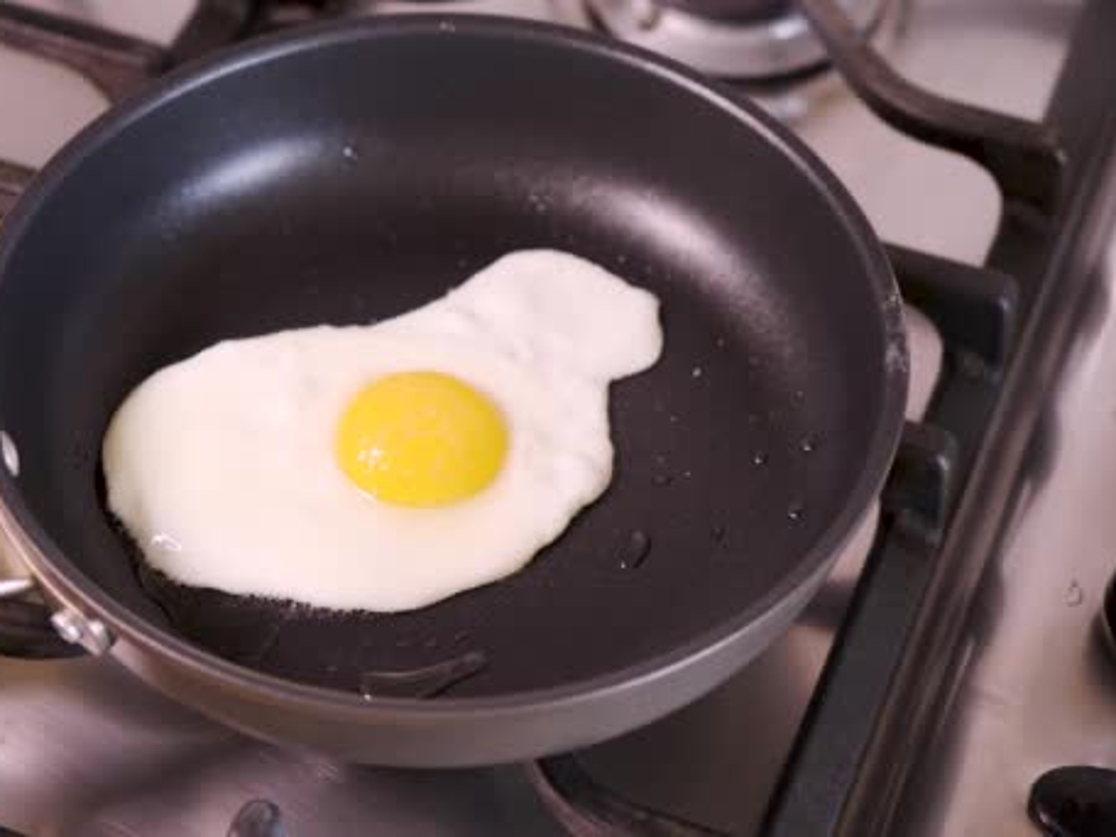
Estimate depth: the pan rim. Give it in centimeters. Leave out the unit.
50.6
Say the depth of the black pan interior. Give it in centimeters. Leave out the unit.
65.4
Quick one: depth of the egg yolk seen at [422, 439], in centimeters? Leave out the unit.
59.3
